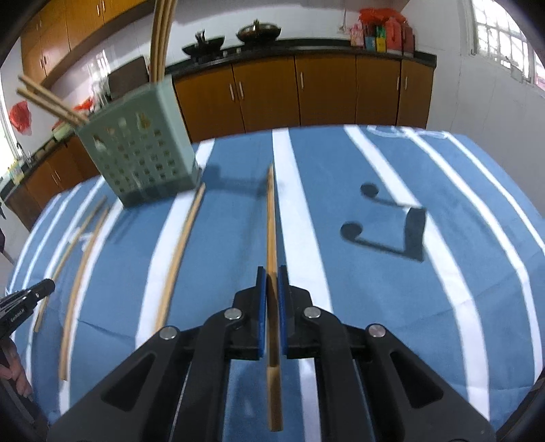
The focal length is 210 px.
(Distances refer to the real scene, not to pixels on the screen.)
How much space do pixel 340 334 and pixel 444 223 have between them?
7.74 inches

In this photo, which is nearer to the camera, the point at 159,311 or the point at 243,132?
the point at 159,311

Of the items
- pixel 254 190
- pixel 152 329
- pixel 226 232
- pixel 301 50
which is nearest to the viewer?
pixel 152 329

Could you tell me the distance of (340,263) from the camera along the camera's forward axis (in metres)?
0.160

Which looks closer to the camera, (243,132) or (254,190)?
(254,190)

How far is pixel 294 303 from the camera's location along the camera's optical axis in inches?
3.43

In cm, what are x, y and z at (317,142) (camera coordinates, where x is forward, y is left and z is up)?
(30.3, -7.0, 12.2)

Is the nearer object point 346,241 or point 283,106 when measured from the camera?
point 346,241

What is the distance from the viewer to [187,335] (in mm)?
69

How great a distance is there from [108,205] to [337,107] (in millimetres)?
1416

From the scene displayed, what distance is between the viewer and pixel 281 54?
0.949m

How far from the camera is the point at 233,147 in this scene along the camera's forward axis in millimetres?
322

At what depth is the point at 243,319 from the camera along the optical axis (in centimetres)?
7.6

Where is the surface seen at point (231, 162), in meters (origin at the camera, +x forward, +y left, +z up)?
(0.289, 0.057, 0.086)

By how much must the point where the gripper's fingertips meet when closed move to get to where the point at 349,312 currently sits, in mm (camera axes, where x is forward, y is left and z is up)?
(3, -54, -28)

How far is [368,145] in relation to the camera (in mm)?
290

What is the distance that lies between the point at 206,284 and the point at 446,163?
1.261 ft

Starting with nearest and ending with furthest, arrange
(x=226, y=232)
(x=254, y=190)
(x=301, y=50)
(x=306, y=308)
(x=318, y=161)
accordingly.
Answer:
(x=306, y=308)
(x=226, y=232)
(x=254, y=190)
(x=318, y=161)
(x=301, y=50)

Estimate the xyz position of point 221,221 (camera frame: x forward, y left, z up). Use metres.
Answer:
(0.210, 0.051, 0.001)

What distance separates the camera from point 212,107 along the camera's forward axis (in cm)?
114.7

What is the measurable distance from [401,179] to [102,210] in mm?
449

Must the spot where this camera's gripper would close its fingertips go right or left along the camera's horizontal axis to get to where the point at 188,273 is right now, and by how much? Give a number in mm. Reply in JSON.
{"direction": "left", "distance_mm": 75}

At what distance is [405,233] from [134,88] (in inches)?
82.37

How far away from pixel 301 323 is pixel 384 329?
0.109 ft

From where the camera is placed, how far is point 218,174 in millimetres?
272

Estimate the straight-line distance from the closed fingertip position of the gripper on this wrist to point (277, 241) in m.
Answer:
0.059

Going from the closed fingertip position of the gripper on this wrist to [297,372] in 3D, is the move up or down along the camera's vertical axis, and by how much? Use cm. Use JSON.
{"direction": "down", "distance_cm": 6.1}
